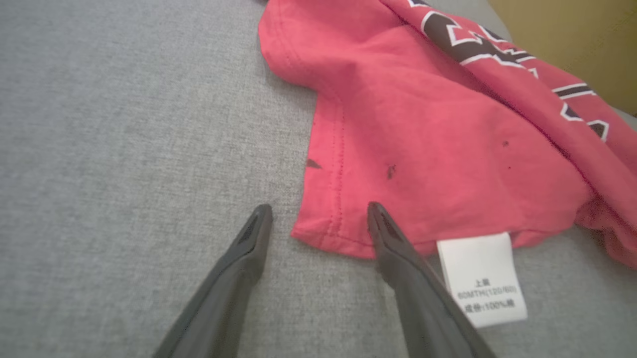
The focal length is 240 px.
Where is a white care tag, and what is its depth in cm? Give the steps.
Position in the image: (480, 278)
Edge pixels: (472, 237), (492, 325)
Size in pixels = sqrt((492 - 472)**2 + (325 - 237)**2) = 90 px
True size ~ 3.2 cm
Depth = focal length * true size / size in pixels = 240 * 3.2 / 90 = 8.5 cm
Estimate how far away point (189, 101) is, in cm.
11.7
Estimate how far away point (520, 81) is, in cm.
13.4
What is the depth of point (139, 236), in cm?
8.3
